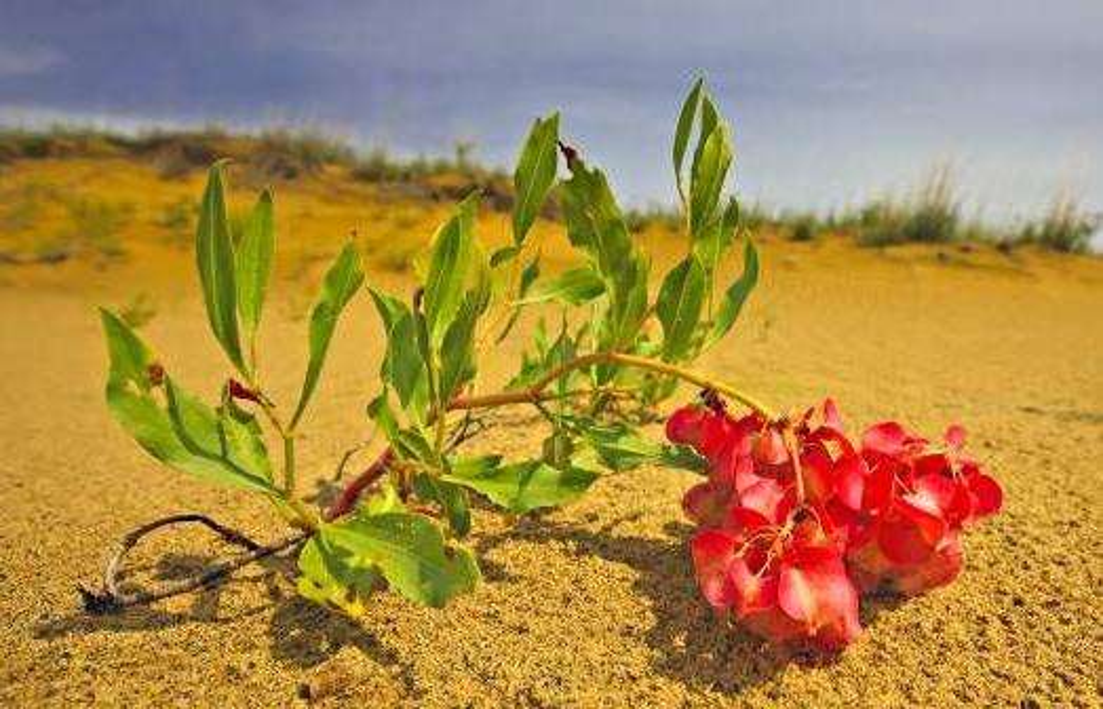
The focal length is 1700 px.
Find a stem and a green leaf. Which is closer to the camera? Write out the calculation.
Stem: at (540, 395), depth ≈ 71.4 cm
Green leaf: at (218, 264), depth ≈ 64.6 cm
Depths: 64.6 < 71.4
Answer: green leaf
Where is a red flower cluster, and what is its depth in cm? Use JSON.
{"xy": [823, 518], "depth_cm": 64.3}
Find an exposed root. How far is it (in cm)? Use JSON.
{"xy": [184, 585], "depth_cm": 72.6}
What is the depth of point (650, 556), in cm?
76.1
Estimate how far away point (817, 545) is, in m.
0.624
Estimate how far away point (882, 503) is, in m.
0.656
